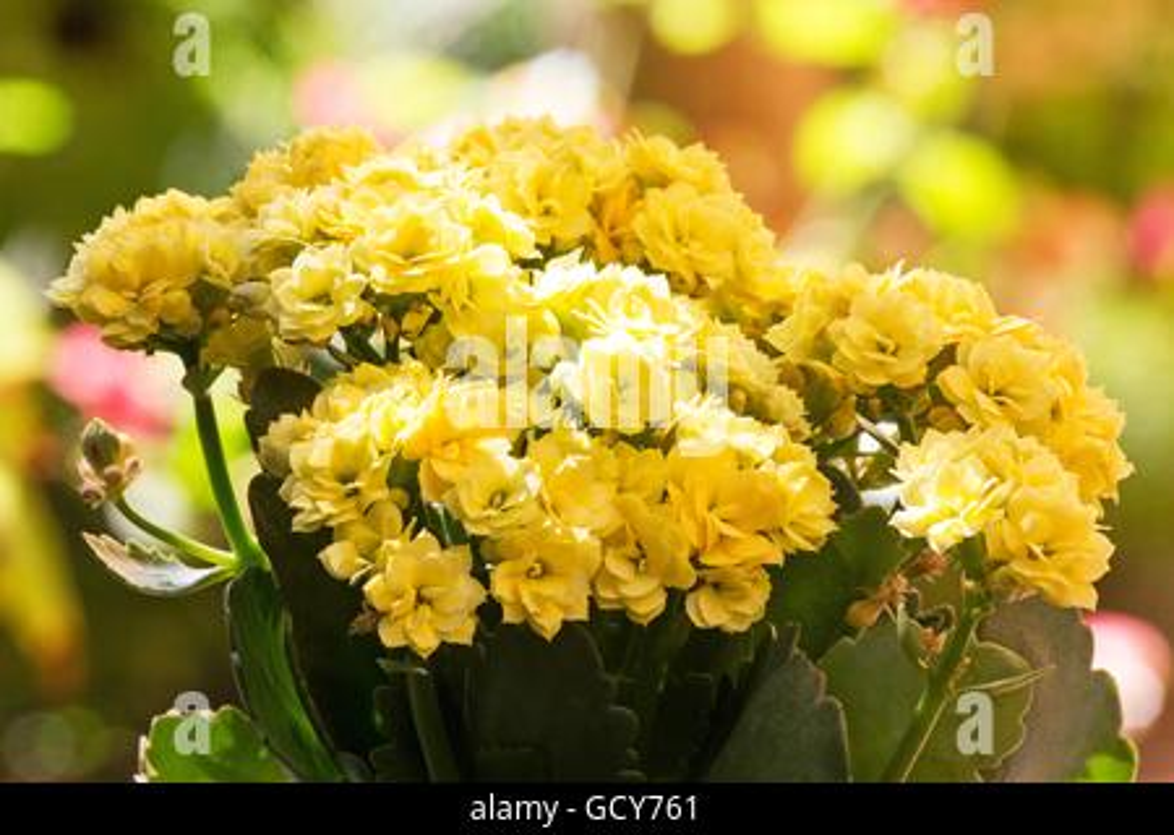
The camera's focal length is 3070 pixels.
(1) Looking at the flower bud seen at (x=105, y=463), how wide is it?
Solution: 0.8cm
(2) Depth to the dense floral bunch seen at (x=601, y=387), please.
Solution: 38.5cm
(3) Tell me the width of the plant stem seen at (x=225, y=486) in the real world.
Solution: 0.3cm
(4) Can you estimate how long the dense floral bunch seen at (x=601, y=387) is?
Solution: 13.7cm
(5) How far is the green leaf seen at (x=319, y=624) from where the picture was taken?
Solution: 41.5cm
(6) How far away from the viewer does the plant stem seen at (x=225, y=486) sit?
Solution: 42.7cm
